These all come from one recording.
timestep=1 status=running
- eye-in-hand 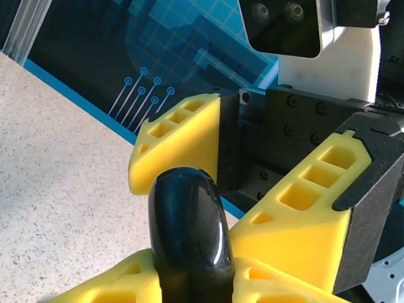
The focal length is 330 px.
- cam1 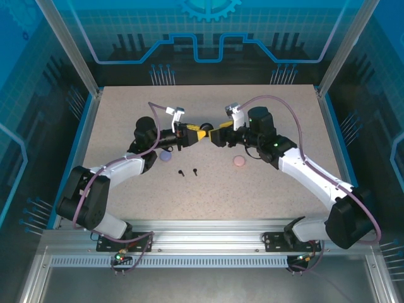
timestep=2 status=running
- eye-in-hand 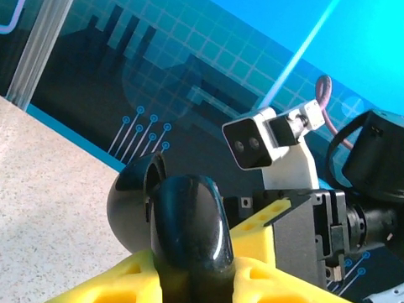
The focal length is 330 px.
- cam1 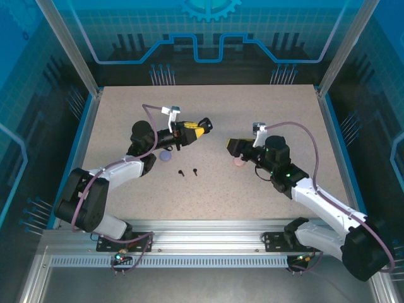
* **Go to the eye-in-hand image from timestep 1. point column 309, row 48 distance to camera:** 143 mm
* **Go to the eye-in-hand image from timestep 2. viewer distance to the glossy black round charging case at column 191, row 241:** 75 mm
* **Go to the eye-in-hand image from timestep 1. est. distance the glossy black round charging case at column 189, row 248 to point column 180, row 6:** 673 mm
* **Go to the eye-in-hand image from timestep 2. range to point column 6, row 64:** 698 mm
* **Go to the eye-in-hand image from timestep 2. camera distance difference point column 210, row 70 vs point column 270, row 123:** 463 mm
